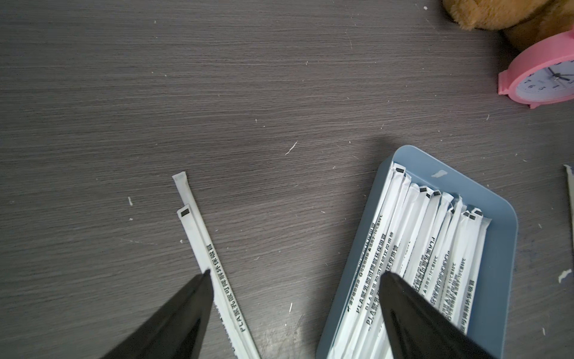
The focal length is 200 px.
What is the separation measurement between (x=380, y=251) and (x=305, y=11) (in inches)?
13.31

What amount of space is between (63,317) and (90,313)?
21mm

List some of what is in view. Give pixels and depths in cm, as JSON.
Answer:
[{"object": "blue-grey storage box", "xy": [497, 249], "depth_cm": 25.6}]

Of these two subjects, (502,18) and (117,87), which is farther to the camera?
(502,18)

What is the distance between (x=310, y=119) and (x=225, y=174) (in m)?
0.13

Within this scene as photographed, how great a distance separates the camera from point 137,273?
0.658ft

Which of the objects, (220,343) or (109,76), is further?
(109,76)

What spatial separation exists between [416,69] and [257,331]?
0.41 m

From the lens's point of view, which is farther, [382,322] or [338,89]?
[338,89]

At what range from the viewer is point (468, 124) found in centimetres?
32.2

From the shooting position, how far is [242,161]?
243mm

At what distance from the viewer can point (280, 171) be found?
249 mm

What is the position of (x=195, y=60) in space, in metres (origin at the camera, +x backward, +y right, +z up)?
(-0.258, -0.123, 0.136)

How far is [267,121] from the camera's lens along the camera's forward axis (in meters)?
0.26

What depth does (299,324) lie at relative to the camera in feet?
0.72

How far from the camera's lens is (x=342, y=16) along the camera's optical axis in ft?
1.05

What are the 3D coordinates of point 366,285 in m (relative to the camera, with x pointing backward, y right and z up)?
(-0.224, 0.084, -0.117)

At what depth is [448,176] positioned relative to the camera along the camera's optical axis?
0.855 ft
